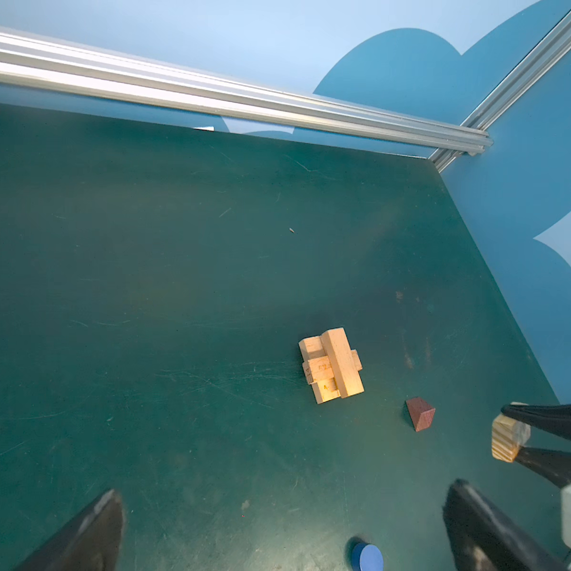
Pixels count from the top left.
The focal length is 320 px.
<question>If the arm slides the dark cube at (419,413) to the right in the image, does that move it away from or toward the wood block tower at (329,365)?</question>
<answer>Away from.</answer>
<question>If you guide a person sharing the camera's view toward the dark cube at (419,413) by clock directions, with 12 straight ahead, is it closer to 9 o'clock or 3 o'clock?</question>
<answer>3 o'clock.</answer>
